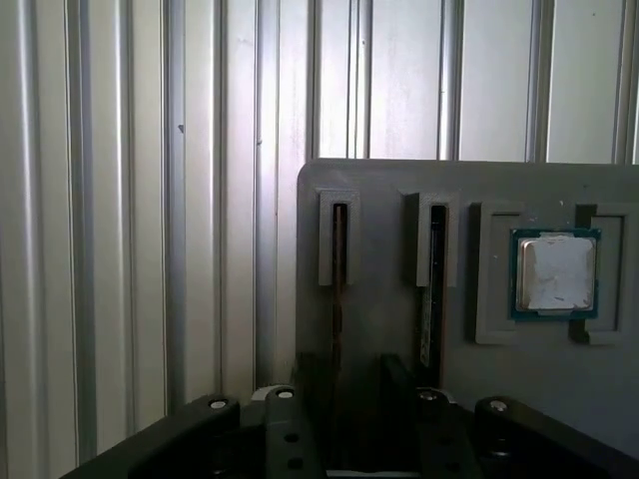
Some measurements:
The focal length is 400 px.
[request] Give me the depth of pixel <49, 147>.
[A] 6.6 inches
[B] 3.3 inches
[reply] A
[request] What's the z-distance of pixel <231, 285> from the camera?
[A] 3.4 inches
[B] 6.8 inches
[reply] B
[request] Taking depth into account, what's the distance between pixel <313, 229> and pixel <74, 135>?
[A] 2.4 inches
[B] 4.4 inches
[reply] B
[request] Distance of pixel <74, 135> from the lens?
[A] 4.2 inches
[B] 6.6 inches
[reply] B
[request] From this vantage point, how far off is pixel <313, 229>?
[A] 10.2 inches
[B] 6.4 inches
[reply] B
[request] distance from camera to pixel <459, 185>?
[A] 55.7 inches
[B] 6.4 inches
[C] 27.1 inches
[D] 13.2 inches
[reply] B
[request] Estimate how far pixel <459, 185> lies from pixel <231, 285> in the physical scene.
[A] 1.7 inches
[B] 6.6 inches
[C] 2.6 inches
[D] 4.2 inches
[reply] D
